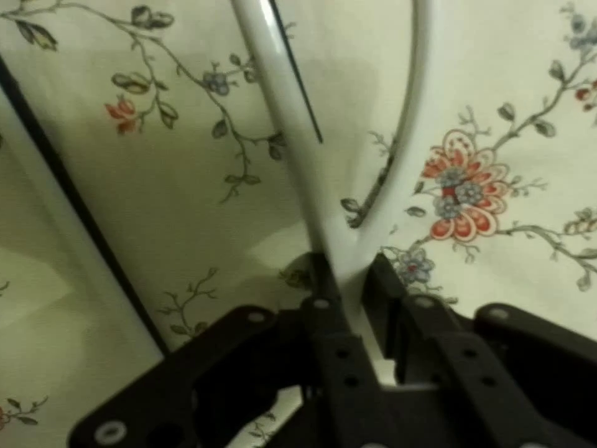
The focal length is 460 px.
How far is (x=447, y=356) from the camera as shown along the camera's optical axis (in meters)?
0.099

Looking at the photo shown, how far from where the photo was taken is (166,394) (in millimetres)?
89

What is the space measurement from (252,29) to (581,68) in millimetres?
110

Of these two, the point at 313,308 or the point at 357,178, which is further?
the point at 357,178

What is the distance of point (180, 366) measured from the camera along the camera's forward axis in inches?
3.85

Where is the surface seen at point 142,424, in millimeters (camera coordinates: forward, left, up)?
(81, 28, -37)

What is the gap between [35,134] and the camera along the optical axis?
0.128 metres

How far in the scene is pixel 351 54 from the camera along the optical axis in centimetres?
13.9

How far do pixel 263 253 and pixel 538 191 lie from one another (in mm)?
102

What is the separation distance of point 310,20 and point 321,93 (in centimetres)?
2.1

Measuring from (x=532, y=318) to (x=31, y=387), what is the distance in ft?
0.529

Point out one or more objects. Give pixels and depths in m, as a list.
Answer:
- pale sheet (545, 268): 0.184 m

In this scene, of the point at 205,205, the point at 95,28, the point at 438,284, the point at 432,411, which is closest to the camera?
the point at 432,411

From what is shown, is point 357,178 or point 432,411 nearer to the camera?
point 432,411

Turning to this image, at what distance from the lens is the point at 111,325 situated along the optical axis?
153 mm

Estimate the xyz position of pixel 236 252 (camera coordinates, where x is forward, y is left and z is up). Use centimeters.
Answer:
(15.4, 2.1, -1.0)

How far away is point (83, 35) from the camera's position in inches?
4.78

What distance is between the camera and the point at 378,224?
163 millimetres
